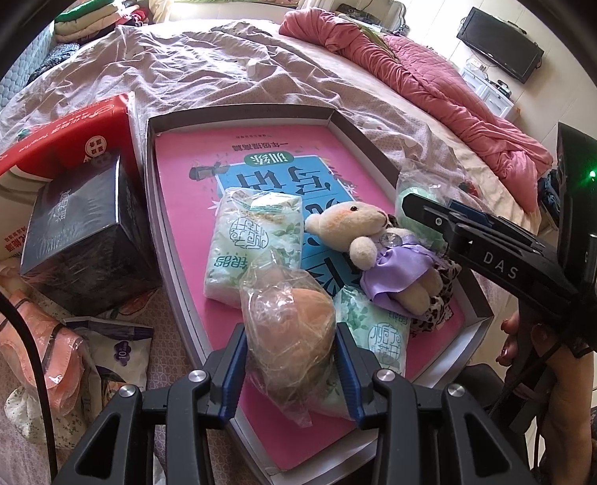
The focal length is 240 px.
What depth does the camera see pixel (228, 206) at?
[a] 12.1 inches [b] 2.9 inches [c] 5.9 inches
c
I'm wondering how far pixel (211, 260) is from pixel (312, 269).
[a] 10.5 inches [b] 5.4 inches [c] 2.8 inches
c
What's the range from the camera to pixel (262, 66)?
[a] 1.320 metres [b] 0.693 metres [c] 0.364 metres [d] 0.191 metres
c
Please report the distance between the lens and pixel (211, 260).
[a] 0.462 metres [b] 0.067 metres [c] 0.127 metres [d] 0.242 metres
c
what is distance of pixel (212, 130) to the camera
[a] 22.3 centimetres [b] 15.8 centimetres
a
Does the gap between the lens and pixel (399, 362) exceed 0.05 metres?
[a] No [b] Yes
b
